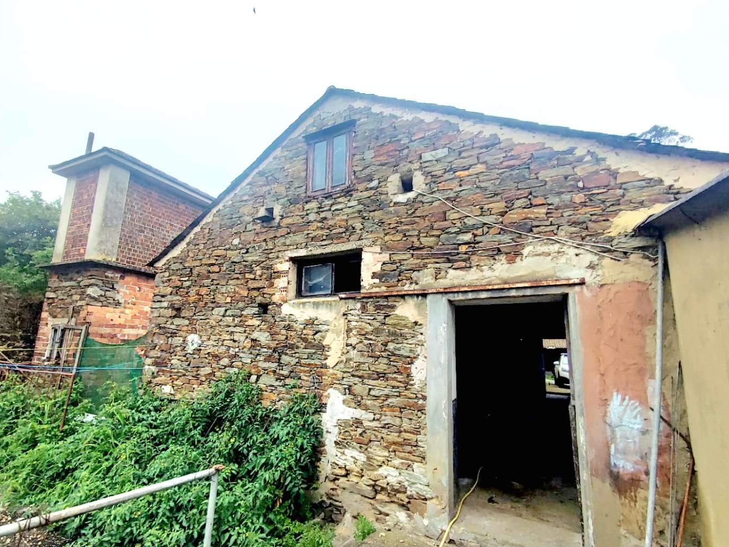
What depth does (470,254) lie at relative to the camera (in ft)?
14.7

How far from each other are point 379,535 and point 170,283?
5.90 meters

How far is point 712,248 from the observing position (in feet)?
9.29

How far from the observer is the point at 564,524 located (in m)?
4.11

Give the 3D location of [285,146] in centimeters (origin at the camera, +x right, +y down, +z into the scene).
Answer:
(-152, -242, 656)

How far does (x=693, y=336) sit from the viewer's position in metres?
3.04

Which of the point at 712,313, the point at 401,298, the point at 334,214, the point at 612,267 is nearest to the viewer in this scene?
the point at 712,313

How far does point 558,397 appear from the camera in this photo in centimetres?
1463

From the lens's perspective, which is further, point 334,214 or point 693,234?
point 334,214

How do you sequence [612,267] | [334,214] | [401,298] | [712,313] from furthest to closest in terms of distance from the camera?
[334,214]
[401,298]
[612,267]
[712,313]

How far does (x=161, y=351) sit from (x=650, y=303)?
305 inches

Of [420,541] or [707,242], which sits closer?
[707,242]

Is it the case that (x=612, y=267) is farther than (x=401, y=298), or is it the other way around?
(x=401, y=298)

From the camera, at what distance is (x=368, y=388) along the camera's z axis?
473cm

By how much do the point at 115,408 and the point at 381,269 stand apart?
539 cm

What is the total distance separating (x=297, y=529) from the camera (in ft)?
13.5

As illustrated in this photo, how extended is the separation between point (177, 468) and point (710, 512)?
556 cm

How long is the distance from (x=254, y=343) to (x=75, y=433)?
12.5ft

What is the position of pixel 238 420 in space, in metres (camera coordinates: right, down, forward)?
(-2.00, 2.33, 5.36)

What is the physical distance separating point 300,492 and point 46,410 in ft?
19.7

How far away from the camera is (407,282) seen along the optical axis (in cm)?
478

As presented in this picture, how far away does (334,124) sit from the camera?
6.10 m

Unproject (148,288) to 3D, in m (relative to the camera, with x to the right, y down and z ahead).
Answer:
(-6.47, 0.45, 10.12)
